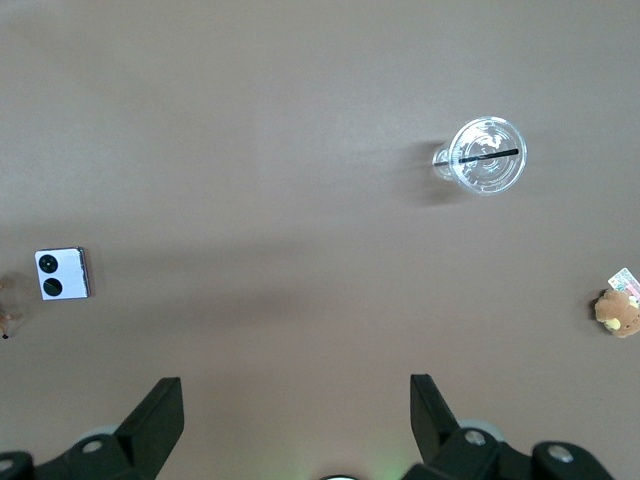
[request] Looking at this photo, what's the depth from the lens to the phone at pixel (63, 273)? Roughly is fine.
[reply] 64 cm or so.
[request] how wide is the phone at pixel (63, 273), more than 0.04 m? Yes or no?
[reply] Yes
